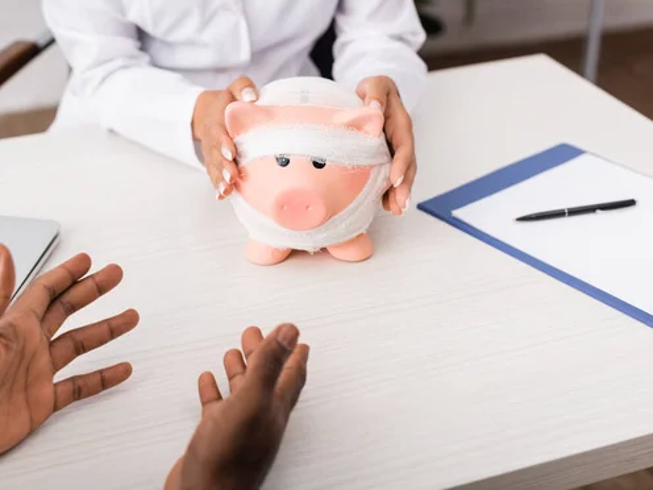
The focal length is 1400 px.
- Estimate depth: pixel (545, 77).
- 1.89 meters
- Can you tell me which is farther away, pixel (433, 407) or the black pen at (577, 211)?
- the black pen at (577, 211)
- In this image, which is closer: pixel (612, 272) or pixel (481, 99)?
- pixel (612, 272)
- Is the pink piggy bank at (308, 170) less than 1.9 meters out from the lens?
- yep
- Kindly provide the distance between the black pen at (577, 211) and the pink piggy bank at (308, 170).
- 0.34 meters
